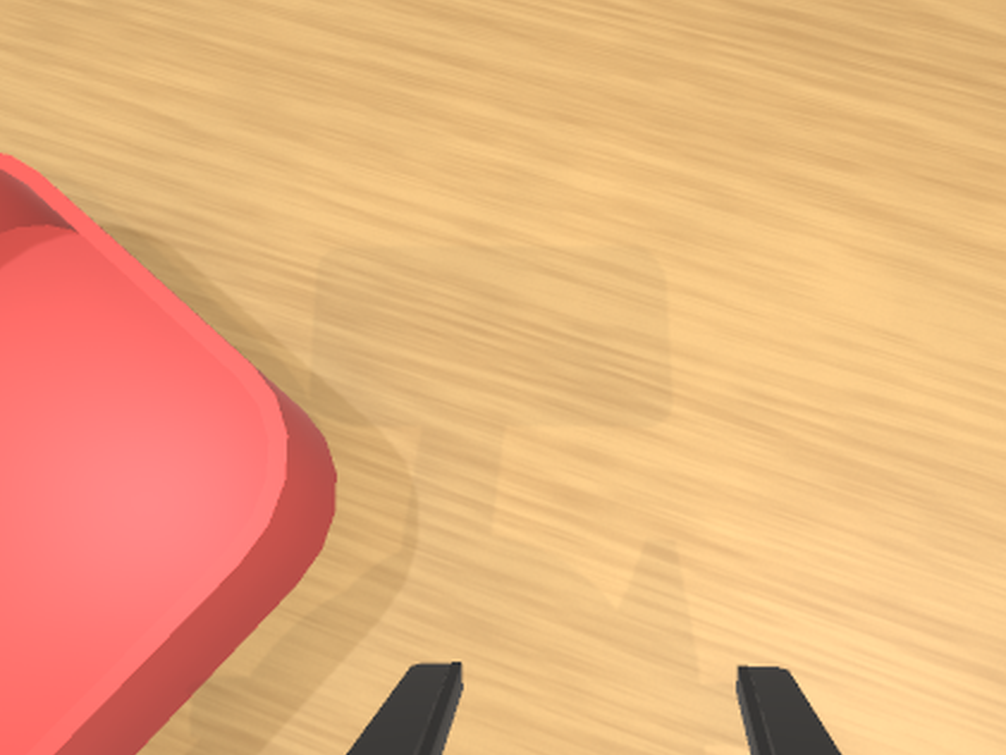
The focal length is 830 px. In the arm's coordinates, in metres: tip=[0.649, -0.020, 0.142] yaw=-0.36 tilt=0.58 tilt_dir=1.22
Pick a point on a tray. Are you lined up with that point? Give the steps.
Tray: pixel (22, 531)
Spot straight below the gripper: (609, 683)
Gap right in the picture ≈ -0.141 m
Gap up in the picture ≈ 0.034 m
Picture right, in the arm's axes = (cos(yaw), sin(yaw)) = (cos(-0.36), sin(-0.36)) = (0.936, -0.352)
Picture up, in the arm's axes = (-sin(yaw), cos(yaw)) = (0.352, 0.936)
Move = gap right · picture right + gap up · picture up = -0.141 · (0.936, -0.352) + 0.034 · (0.352, 0.936) = (-0.120, 0.081) m
New position = tip + move = (0.649, -0.020) + (-0.120, 0.081) = (0.529, 0.061) m
Distance to move = √((-0.120)² + 0.081²) = 0.145 m
Lined up (within 0.02 m)? 0.145 ≥ 0.02, so no
